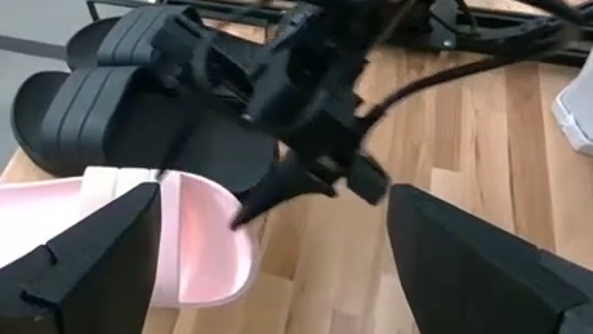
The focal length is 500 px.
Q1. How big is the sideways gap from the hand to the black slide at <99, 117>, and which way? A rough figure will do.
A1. 13 cm left

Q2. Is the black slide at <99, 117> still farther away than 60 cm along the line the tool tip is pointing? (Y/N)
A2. N

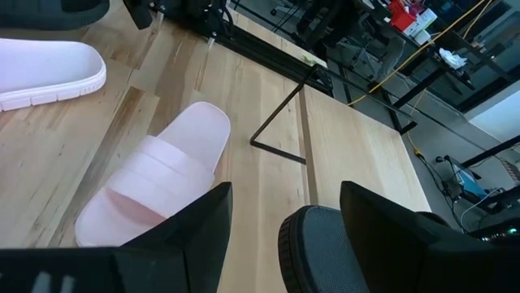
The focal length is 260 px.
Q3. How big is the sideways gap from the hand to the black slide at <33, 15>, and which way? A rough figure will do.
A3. 31 cm left

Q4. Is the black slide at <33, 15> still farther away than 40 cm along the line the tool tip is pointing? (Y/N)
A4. N

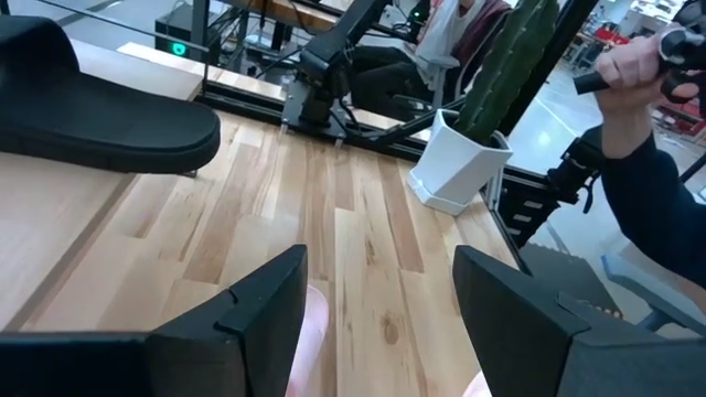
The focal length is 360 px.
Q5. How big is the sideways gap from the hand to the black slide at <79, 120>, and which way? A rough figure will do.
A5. 21 cm left

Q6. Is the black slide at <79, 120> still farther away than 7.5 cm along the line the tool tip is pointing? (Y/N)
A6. Y

